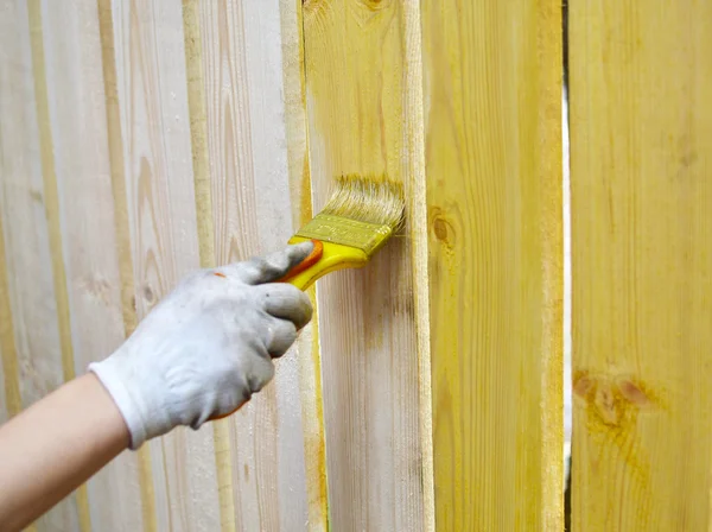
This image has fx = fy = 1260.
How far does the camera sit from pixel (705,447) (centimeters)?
75.3cm.
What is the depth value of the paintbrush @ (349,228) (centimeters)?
90.4cm.
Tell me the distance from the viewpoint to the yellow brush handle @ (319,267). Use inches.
34.6in.
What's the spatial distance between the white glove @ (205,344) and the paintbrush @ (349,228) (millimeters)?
135mm.
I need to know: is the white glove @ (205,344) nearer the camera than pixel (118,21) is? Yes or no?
Yes.
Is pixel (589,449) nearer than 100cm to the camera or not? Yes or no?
Yes.
